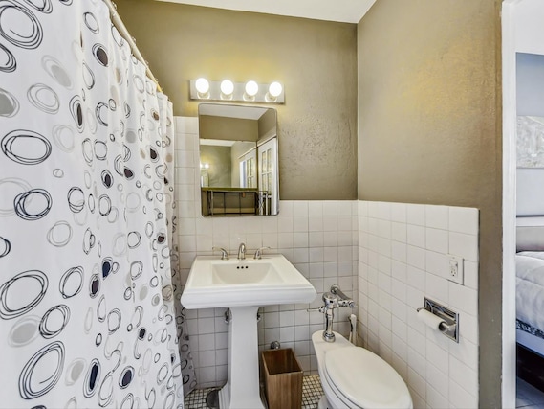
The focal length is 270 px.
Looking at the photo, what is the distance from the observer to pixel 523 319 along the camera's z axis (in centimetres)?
141

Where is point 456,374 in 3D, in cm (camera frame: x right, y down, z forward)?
(78, 72, 114)

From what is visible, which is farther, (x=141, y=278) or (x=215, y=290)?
(x=215, y=290)

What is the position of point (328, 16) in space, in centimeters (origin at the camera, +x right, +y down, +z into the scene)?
(39, -128, 183)

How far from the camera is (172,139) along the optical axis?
1.61 meters

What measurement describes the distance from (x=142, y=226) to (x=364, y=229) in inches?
55.8

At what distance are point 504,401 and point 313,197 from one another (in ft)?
4.33

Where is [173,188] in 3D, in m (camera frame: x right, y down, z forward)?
(-0.60, -0.10, 1.66)

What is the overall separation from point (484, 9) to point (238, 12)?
1379 mm

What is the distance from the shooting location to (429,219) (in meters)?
1.27

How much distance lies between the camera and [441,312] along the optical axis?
3.95ft

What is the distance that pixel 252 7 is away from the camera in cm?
174

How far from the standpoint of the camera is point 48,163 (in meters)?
0.49

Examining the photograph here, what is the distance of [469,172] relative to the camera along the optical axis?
3.52ft

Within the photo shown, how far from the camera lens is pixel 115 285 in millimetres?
785

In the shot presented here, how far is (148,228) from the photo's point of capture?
105 centimetres

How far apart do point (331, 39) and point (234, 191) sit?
126cm

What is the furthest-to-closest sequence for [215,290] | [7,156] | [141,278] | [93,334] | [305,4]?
[305,4], [215,290], [141,278], [93,334], [7,156]

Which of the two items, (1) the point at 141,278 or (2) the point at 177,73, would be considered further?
(2) the point at 177,73

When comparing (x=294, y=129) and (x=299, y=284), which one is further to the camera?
(x=294, y=129)

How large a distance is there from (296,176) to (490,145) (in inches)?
43.1

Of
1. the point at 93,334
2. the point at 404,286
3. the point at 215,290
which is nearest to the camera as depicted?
the point at 93,334

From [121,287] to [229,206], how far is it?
1.02 m
